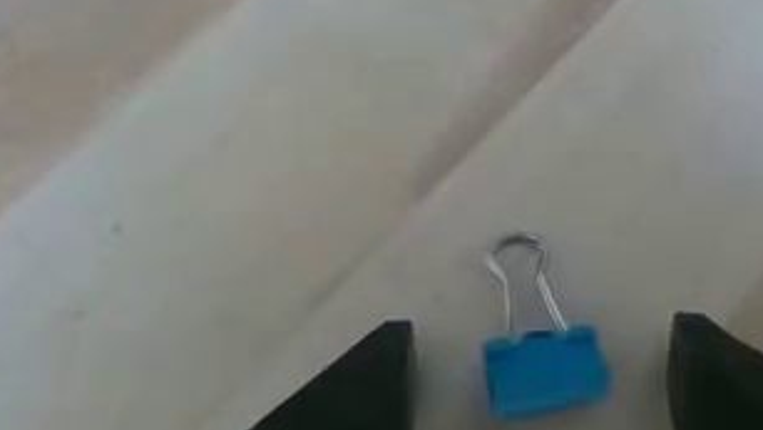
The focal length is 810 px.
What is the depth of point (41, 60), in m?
0.117
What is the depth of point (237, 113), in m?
0.113
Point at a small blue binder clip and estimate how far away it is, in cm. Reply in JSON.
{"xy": [545, 366], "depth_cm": 10.0}
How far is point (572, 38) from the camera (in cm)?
11.5
